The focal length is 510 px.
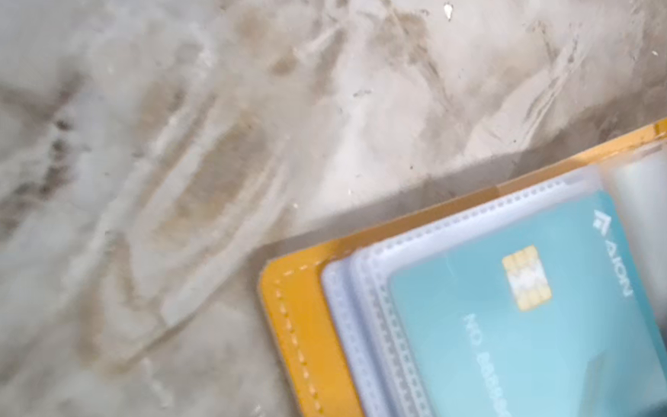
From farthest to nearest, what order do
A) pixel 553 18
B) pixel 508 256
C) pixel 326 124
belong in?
pixel 553 18, pixel 326 124, pixel 508 256

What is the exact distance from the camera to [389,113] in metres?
0.123

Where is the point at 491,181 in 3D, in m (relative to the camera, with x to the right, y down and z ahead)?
(0.040, -0.006, 0.125)

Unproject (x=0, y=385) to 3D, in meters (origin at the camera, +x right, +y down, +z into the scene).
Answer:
(-0.051, 0.027, 0.089)

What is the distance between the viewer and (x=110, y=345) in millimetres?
94

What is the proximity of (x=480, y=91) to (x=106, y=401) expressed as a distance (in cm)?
10.4

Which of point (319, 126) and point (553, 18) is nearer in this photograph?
point (319, 126)

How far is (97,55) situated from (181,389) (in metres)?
0.061

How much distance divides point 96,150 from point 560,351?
0.308ft

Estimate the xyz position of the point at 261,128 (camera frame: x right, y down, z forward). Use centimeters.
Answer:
(-1.4, -1.5, 11.4)

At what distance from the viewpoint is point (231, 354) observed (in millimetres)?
98

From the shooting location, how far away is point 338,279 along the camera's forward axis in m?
0.097

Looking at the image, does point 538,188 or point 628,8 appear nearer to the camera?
point 538,188

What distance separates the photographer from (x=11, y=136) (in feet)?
0.332

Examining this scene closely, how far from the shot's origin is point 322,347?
0.095m

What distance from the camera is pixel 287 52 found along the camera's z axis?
12.1 cm

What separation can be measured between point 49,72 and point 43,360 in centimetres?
4.8

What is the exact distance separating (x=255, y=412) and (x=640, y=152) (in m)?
0.106

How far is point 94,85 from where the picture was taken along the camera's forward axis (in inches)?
4.24

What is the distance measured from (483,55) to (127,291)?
0.326ft

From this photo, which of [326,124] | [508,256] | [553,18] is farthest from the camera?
[553,18]

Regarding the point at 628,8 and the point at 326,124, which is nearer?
the point at 326,124

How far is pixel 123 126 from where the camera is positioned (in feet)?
0.349
